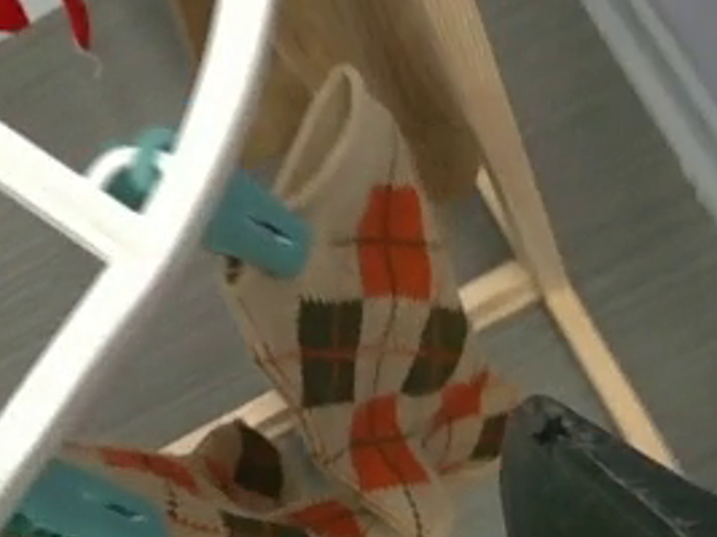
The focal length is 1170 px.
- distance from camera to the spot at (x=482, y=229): 23.6 inches
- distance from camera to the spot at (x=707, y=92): 23.8 inches
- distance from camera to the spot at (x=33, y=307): 25.6 inches
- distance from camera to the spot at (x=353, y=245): 12.8 inches
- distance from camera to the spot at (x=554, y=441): 5.1 inches
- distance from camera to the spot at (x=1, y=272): 26.1 inches
